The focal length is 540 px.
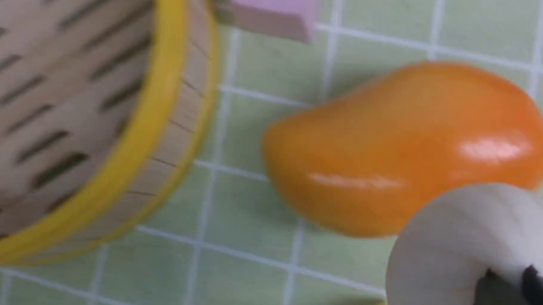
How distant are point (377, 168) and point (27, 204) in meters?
0.17

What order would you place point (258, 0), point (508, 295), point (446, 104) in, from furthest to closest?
1. point (258, 0)
2. point (446, 104)
3. point (508, 295)

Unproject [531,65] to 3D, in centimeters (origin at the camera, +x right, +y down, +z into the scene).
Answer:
(12.7, -4.2, 26.2)

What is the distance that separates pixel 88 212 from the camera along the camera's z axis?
22.1cm

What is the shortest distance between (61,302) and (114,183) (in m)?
0.11

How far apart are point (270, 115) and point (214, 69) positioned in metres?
0.04

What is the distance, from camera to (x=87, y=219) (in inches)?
8.79

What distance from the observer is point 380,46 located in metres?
0.28

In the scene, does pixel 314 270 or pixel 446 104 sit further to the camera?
pixel 314 270

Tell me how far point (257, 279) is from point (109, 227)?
0.253ft

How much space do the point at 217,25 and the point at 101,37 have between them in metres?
0.06

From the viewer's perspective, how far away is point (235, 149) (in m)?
0.28

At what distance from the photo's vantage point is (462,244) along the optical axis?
0.10 metres

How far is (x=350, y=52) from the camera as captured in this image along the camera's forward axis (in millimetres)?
279

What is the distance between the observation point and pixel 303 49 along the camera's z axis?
283 mm

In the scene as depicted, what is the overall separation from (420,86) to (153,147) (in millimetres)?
111

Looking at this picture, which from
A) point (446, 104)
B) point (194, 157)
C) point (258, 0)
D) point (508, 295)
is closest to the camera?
point (508, 295)

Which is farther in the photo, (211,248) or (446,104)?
(211,248)

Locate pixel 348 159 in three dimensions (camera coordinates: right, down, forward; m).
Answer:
(0.032, 0.003, 0.225)

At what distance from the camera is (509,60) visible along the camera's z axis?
0.27 m

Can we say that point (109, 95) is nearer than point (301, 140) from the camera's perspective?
No

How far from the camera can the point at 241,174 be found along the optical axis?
0.28 metres

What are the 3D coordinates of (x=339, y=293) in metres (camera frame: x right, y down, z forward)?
(0.034, 0.070, 0.266)
